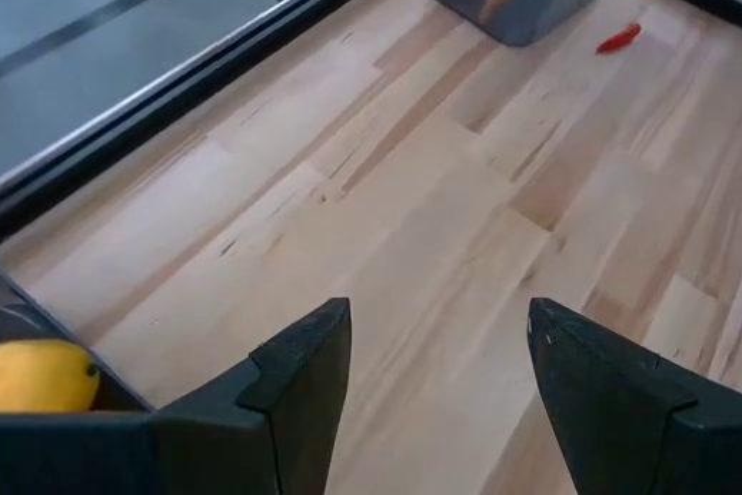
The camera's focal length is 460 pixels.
[request] Should the arm shift up or down, in the image from its camera, to be aimed at the yellow-orange fruit at pixel column 15, row 378?
[reply] In the picture, down.
[request] My fingers vs the yellow-orange fruit at pixel column 15, row 378: how far apart, left to right?
[reply] 186 mm left.
[request] What's the remaining forward stroke to the yellow-orange fruit at pixel column 15, row 378?
[reply] 76 mm or so.
